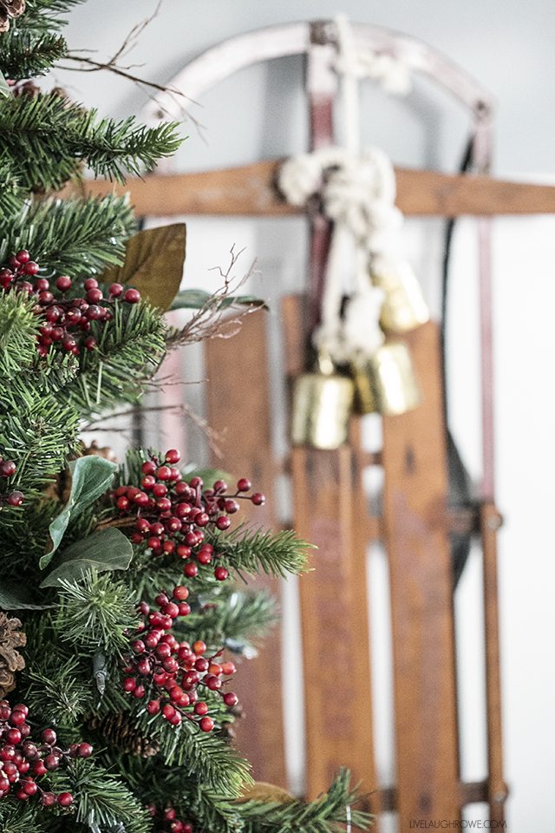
The gold bell at [322, 407] and the bunch of red berries at [181, 513]: which of them is farther from the lens?
gold bell
How long is the cluster of bells at [366, 375] at its longest point? Answer in m. Round it.
0.2
Using depth, how far is the wooden sled slat at [331, 603] from the brown pine cone at [123, 735]? Answer in m. Round it.
0.6
is the bunch of red berries at [181, 513] thinner than 0.2 metres across
Answer yes or no.
yes
I need the length of the knotted rope at [351, 216]. Answer in m. Round it.
0.4
